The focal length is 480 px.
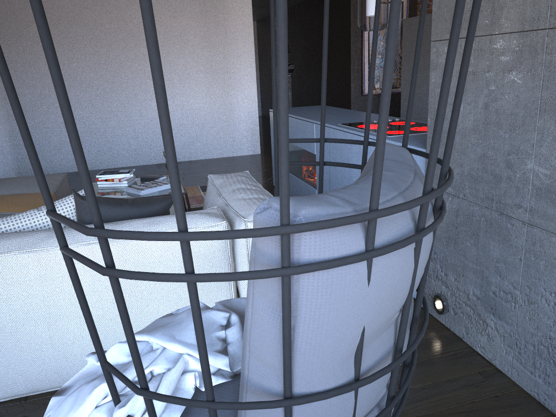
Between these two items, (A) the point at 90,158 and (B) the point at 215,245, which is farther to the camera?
(A) the point at 90,158

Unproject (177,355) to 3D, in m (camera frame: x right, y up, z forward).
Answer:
(-0.19, -0.27, 0.90)

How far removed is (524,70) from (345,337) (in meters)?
1.44

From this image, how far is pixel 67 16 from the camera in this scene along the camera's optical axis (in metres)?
6.18

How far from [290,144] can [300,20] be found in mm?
5631

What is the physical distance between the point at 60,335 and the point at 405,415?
1371 millimetres

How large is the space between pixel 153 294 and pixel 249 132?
5.48m

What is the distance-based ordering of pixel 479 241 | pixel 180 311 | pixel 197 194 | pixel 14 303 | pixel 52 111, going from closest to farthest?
pixel 180 311
pixel 14 303
pixel 479 241
pixel 197 194
pixel 52 111

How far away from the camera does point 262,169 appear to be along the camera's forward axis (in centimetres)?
622

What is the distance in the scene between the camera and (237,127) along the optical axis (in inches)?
282

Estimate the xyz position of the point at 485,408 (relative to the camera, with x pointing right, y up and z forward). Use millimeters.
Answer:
(780, -740, 1809)

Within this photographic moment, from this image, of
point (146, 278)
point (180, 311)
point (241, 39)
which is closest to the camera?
point (146, 278)

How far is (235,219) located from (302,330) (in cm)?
154

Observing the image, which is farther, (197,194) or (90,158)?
(90,158)

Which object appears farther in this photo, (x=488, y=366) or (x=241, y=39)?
(x=241, y=39)

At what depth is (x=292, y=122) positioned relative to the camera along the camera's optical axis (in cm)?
437

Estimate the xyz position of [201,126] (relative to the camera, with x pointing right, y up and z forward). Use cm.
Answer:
(-111, 124, 702)

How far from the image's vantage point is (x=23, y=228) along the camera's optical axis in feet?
6.88

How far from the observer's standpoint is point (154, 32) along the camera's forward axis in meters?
0.48

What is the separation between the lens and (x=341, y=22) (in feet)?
24.8

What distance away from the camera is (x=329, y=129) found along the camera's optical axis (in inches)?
139

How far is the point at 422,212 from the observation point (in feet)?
2.29

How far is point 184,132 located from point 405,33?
3.37m
